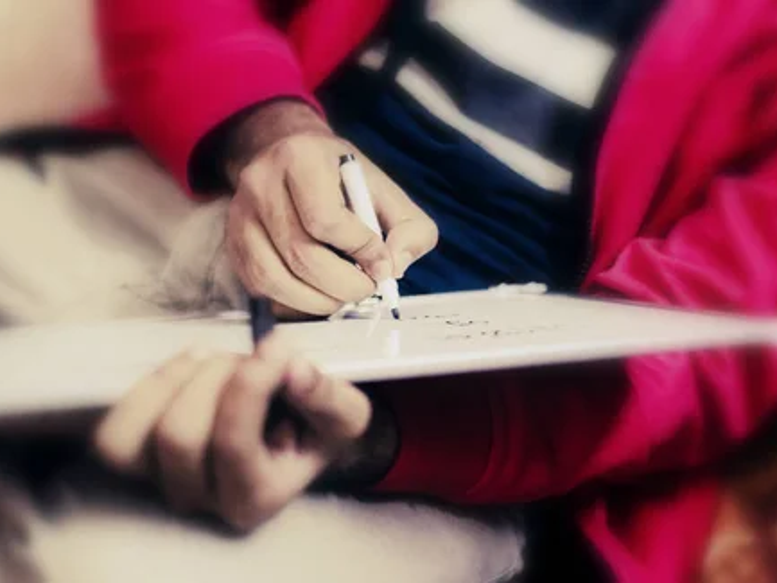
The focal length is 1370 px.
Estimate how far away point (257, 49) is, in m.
0.980
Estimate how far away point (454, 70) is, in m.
1.001
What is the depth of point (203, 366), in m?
0.744
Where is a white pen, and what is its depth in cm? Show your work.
Position in the image: (366, 219)
Edge pixels: (345, 155), (399, 318)
Apparent span = √((399 - 345)² + (318 - 155)²) = 172 px
True span ≈ 11.0 cm
Distance from the camera = focal length × true span / apparent span = 1370 × 11.0 / 172 = 87.6 cm
